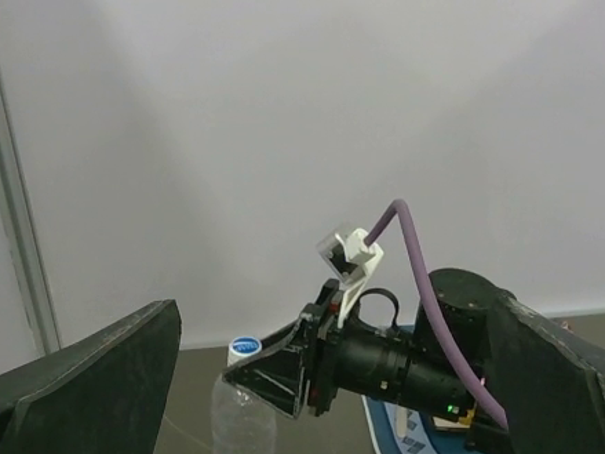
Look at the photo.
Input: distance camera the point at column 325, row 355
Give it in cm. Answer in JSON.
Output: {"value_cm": 42.2}
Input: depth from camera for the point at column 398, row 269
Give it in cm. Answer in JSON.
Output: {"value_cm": 92.5}
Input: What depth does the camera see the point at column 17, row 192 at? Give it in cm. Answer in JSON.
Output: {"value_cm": 75.1}
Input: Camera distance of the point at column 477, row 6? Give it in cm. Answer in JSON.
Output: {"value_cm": 76.0}
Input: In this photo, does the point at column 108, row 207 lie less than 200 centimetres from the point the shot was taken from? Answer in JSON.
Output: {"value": true}
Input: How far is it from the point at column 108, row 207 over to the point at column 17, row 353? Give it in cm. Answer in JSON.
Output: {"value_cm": 24.0}
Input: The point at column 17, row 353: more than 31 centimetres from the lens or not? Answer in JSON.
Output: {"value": true}
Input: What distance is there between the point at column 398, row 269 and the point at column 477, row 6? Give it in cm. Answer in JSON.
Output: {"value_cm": 43.0}
